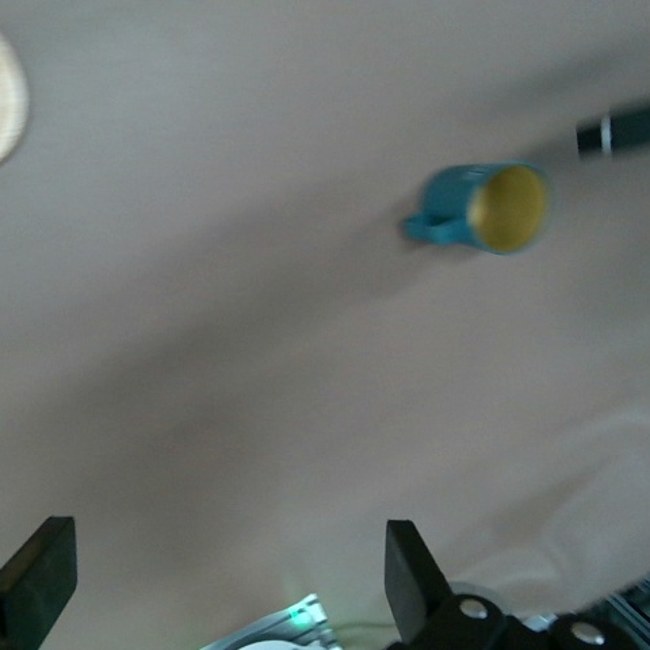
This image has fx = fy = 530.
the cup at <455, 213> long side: 112 mm
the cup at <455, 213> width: 73 mm
